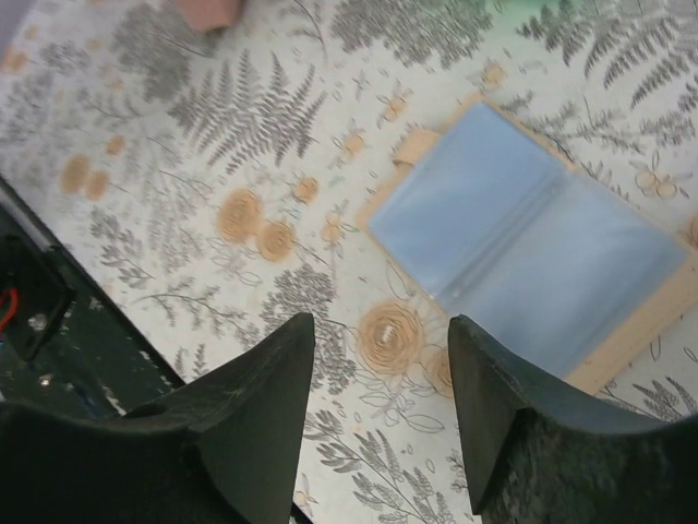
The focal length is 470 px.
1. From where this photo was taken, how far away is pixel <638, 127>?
22.5 centimeters
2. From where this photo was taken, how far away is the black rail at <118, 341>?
37.2 centimeters
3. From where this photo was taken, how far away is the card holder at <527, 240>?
23.1 centimeters
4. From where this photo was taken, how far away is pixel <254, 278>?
32.2 centimeters
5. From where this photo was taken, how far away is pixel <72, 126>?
47.7 centimeters
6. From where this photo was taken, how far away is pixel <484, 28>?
28.0 centimeters
